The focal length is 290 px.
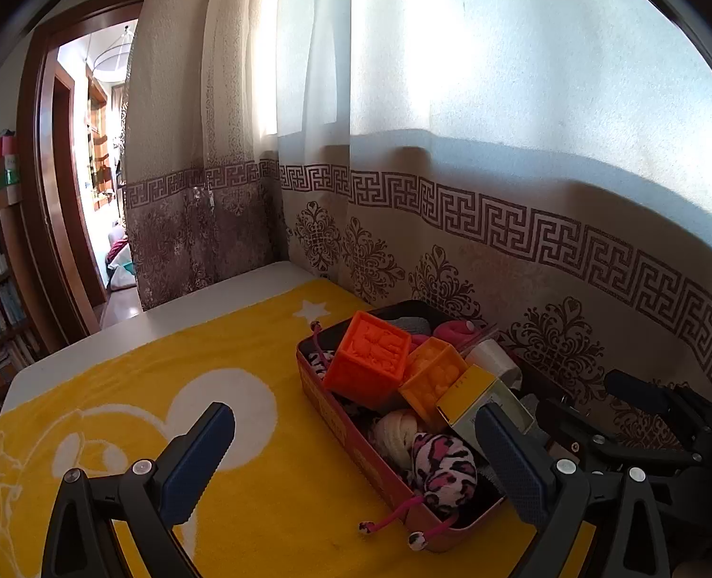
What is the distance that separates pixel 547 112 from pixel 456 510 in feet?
0.979

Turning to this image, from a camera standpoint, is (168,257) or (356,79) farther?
(168,257)

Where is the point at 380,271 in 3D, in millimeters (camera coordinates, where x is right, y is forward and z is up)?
(37, 430, 26)

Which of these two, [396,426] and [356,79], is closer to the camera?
[396,426]

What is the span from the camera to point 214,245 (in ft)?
1.952

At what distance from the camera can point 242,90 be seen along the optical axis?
468 mm

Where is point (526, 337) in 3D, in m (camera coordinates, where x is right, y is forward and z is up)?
(0.179, 0.265, -0.046)

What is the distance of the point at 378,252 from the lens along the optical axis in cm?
41.4

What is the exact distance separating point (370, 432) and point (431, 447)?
74 mm

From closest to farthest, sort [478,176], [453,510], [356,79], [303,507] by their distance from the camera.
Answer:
1. [453,510]
2. [303,507]
3. [478,176]
4. [356,79]

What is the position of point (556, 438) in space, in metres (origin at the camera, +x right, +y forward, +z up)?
(0.104, 0.108, -0.073)

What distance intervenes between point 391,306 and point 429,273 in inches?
2.46

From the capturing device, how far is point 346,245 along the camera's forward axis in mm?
471

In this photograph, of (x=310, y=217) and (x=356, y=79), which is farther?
(x=310, y=217)

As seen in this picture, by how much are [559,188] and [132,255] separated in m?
0.684

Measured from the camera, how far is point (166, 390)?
30.3cm

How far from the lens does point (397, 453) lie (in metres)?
0.188

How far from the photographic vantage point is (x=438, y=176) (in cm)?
27.4

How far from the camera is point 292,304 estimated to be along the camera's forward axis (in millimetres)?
483

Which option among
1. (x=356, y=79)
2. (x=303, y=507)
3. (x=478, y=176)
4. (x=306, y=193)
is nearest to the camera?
(x=303, y=507)

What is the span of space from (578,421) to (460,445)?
7.9 cm

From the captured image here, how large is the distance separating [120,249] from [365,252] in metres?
3.046

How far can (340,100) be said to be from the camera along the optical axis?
1.280 ft
